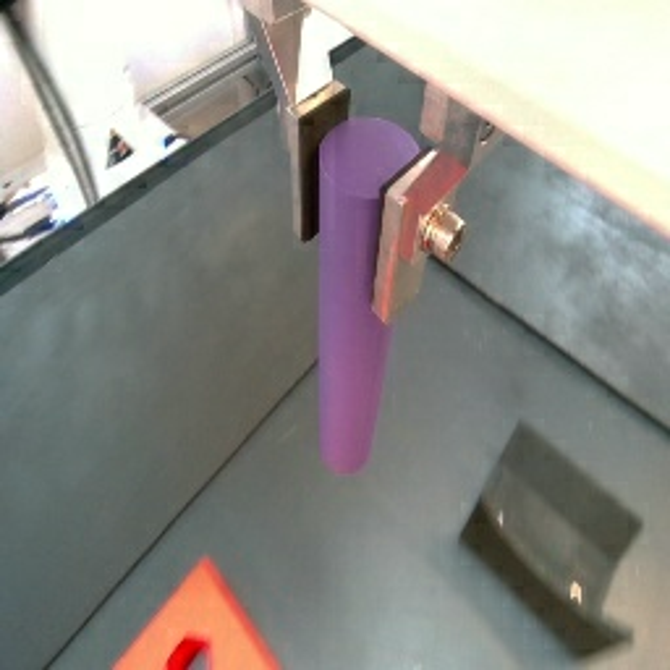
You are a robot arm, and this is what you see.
Which of the point at (194, 454) and the point at (469, 291) is at the front, depth-wise?
Answer: The point at (194, 454).
Tell me the distance between the point at (451, 286) and the point at (469, 291).
Answer: Around 0.024m.
Note to self: check how much farther the point at (469, 226) is from the camera than the point at (372, 380).
Answer: Around 0.346m.
